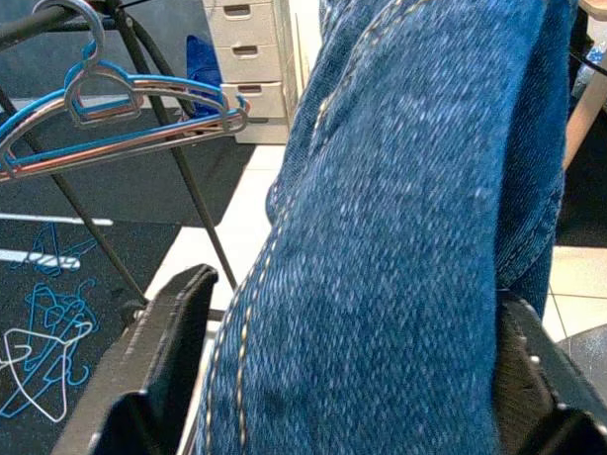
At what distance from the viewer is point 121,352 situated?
0.239ft

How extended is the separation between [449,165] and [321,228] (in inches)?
1.11

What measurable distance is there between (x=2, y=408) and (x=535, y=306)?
125.7cm

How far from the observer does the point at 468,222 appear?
0.07 m

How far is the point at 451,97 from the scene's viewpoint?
0.08 metres

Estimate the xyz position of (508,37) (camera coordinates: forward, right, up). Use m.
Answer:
(0.080, 0.041, 0.038)

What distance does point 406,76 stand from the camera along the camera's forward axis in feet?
0.28

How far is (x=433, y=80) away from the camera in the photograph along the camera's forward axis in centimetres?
8.1

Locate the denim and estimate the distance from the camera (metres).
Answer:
(400, 208), 0.077 metres

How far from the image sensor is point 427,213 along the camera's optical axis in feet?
0.25

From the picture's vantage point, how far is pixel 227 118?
603 millimetres

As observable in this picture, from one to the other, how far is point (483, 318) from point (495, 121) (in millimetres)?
38

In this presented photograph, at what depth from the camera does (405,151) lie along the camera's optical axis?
0.08 meters

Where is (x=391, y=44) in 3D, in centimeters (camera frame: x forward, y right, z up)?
(8.9, 2.0, 4.1)

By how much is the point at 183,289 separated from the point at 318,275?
1.20 inches
